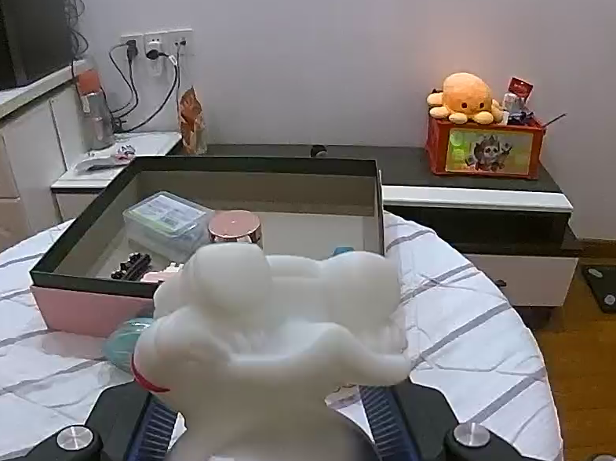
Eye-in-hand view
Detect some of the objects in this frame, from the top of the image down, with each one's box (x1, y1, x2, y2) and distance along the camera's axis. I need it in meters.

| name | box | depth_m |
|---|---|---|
| orange octopus plush toy | [428, 72, 507, 125] | 1.189 |
| red box | [425, 117, 545, 180] | 1.242 |
| pink and black box | [31, 154, 383, 338] | 0.528 |
| clear plastic case | [123, 191, 213, 262] | 0.452 |
| rose gold jar | [208, 210, 261, 245] | 0.400 |

